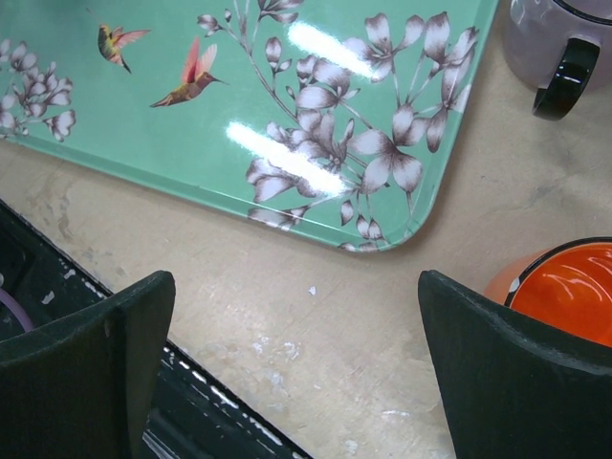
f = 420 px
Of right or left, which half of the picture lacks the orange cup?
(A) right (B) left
B
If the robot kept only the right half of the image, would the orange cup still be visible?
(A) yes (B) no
A
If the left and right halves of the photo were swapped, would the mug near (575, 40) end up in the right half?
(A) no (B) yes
A
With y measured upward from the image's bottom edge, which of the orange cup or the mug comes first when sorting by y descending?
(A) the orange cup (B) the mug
B
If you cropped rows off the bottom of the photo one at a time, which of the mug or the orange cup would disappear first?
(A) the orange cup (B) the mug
A
